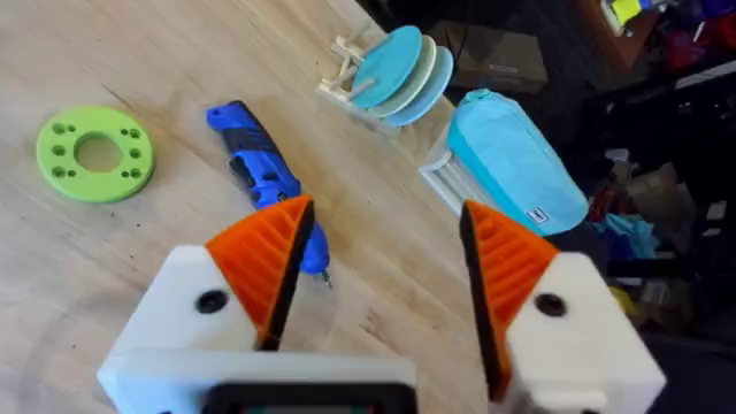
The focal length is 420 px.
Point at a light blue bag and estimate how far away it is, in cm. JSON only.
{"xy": [497, 142], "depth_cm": 53.0}
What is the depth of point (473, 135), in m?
0.538
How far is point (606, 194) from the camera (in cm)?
214.8
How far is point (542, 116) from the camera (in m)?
2.256
